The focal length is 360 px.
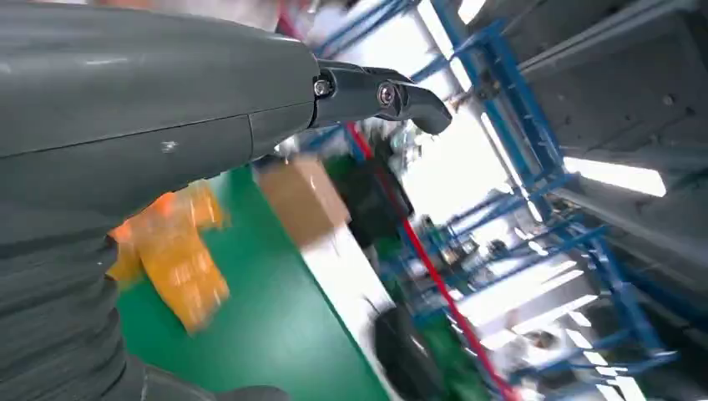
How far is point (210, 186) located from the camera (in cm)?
67.8
